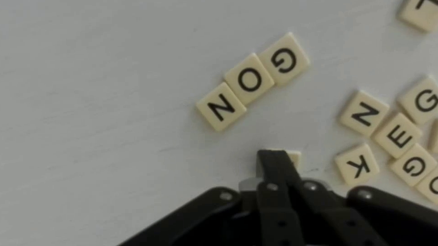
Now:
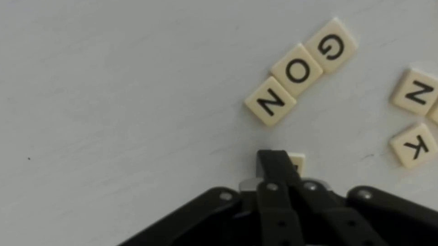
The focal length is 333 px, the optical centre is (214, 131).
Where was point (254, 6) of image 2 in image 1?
[212, 11]
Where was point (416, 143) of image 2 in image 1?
[359, 162]
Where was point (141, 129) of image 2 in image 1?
[91, 120]
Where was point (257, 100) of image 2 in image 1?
[208, 104]
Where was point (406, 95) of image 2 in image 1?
[353, 116]
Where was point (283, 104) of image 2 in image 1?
[233, 110]
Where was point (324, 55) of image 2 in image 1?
[276, 67]
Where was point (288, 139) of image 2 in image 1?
[236, 146]
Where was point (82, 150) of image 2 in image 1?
[29, 135]
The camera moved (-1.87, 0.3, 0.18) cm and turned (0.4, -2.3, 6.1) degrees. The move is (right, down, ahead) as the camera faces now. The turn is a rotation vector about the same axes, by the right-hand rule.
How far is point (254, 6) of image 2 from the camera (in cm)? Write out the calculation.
Same point in image 1: (212, 11)
Lens distortion: small
With the camera's turn undone = (212, 11) rotated by (-0.4, 2.3, -6.1) degrees = (213, 14)
Shift in x = 213 - 254 = -41 px
Pixels from centre = 213 - 214 = -1 px
Depth = (focal length * move right - pixels from centre * move ahead) / shift = (333 * (-1.87) - (-1) * 0.18) / (-41) = (-622.71 - (-0.18)) / (-41) = -622.53 / (-41) = 15.2 cm
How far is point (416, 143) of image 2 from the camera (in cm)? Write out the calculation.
Same point in image 1: (359, 162)
Lens distortion: small
With the camera's turn undone = (359, 162) rotated by (-0.4, 2.3, -6.1) degrees = (378, 148)
Shift in x = 378 - 416 = -38 px
Pixels from centre = 378 - 214 = 164 px
Depth = (focal length * move right - pixels from centre * move ahead) / shift = (333 * (-1.87) - 164 * 0.18) / (-38) = (-622.71 - 29.52) / (-38) = -652.23 / (-38) = 17.2 cm
